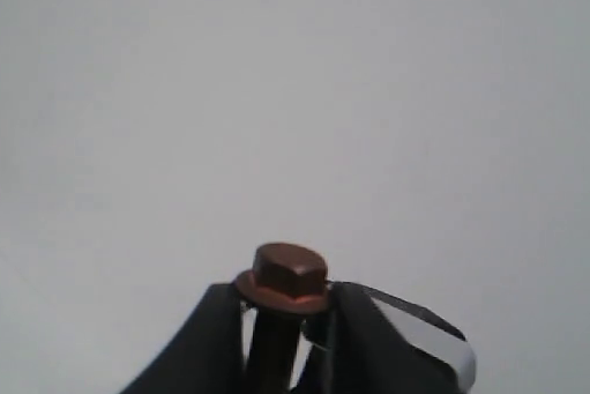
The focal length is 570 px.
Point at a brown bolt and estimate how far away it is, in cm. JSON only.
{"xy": [286, 279], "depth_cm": 10.8}
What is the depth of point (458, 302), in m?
0.68
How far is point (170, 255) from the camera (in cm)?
72.6
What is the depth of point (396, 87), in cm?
70.3
